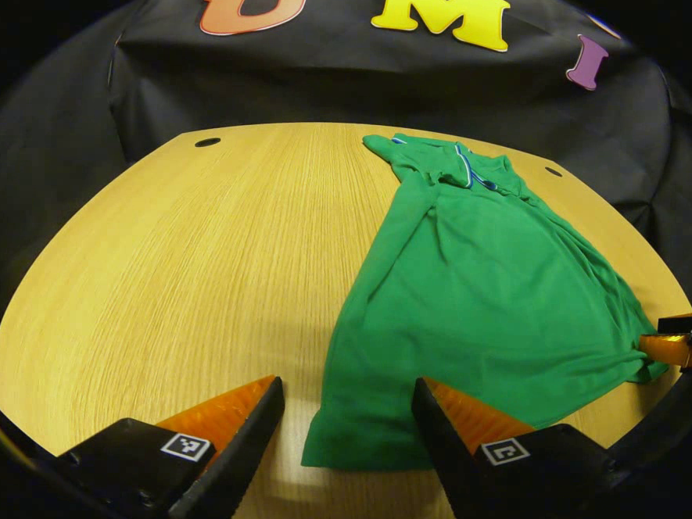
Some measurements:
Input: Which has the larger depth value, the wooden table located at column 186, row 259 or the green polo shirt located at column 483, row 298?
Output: the wooden table
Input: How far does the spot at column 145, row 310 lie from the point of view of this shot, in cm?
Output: 15.5 centimetres
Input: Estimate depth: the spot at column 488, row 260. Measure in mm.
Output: 195 millimetres
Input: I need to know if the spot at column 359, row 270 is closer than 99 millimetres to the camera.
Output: no
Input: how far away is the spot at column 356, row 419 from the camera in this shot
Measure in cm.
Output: 11.2 centimetres
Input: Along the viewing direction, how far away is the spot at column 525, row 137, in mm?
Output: 517 millimetres
